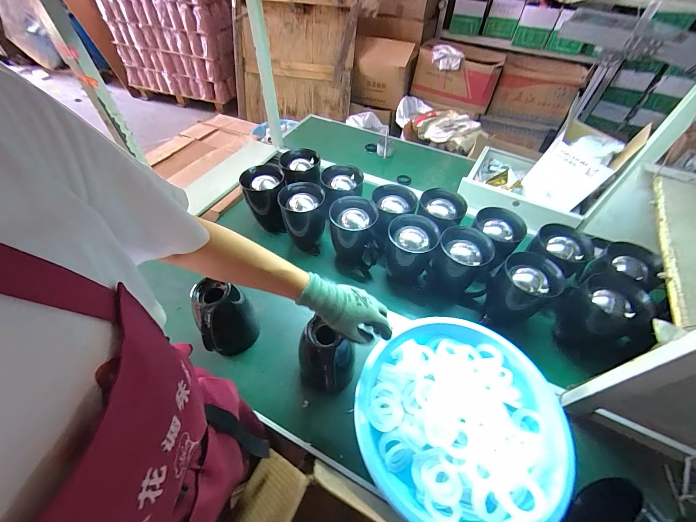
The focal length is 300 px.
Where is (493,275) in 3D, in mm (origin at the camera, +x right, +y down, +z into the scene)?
(394, 40, 801)

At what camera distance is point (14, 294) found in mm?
165

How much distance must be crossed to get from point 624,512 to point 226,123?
9.528 feet

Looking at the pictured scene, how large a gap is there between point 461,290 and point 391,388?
37.5cm

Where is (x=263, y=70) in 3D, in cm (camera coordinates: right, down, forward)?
(-33.0, -74.1, 115.1)

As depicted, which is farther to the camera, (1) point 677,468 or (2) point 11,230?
(1) point 677,468

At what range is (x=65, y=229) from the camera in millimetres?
195

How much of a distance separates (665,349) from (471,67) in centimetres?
258.6

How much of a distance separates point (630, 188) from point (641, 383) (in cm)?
57.4

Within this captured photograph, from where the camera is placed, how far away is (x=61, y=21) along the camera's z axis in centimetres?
57.7

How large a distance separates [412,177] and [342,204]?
539 millimetres

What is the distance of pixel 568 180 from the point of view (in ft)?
2.913

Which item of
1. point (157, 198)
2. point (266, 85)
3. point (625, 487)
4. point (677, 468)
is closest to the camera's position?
point (157, 198)

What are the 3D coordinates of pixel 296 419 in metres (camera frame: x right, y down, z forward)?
(-0.112, 0.344, 0.642)

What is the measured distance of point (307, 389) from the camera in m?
0.678

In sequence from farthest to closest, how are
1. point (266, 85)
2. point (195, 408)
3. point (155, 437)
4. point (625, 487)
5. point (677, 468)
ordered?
point (266, 85) → point (677, 468) → point (625, 487) → point (195, 408) → point (155, 437)

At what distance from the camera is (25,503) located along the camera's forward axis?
6.52 inches

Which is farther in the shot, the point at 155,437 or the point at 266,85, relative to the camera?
the point at 266,85

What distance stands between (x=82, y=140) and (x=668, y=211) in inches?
40.56

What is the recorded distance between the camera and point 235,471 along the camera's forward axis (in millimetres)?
454

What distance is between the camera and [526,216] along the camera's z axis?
1.009 metres

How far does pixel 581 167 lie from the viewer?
2.775ft

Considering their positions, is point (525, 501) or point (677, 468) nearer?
point (525, 501)
